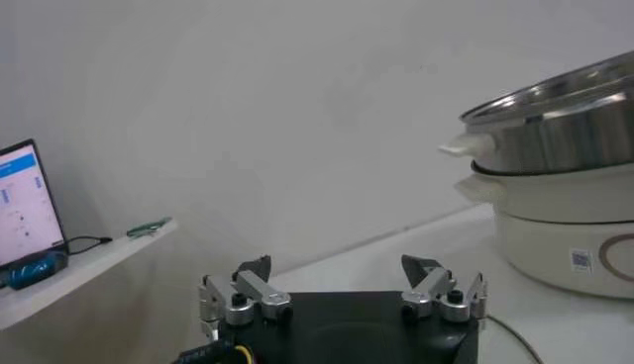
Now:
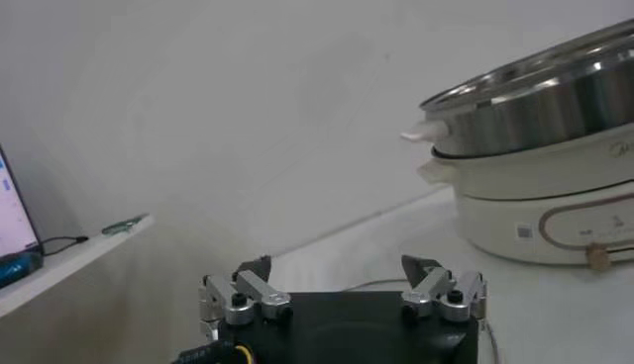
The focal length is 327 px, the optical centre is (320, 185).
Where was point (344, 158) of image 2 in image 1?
[372, 170]
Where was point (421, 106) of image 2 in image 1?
[461, 118]
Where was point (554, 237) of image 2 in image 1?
[617, 268]
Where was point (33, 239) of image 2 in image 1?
[59, 238]
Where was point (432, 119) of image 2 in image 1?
[474, 132]
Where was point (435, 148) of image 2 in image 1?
[476, 163]
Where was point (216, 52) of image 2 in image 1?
[247, 58]
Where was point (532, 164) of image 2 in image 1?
[594, 185]
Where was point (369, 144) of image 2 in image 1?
[398, 156]
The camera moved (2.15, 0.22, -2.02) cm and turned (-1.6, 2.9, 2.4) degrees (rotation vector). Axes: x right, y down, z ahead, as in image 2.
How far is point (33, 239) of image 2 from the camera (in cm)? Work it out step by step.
In image 1: (59, 238)
Lens distortion: small
Corrected for the turn = (59, 238) rotated by (1.6, -2.9, -2.4) degrees = (34, 242)
Disparity in y = 242 - 239 = 3 px, too small to triangulate
Estimated depth ≈ 66.1 cm
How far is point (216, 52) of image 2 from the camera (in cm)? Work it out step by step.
In image 1: (247, 58)
Lens distortion: small
Corrected for the turn = (247, 58) rotated by (1.6, -2.9, -2.4) degrees = (223, 49)
Disparity in x = 223 - 216 = 7 px, too small to triangulate
Estimated depth ≈ 67.9 cm
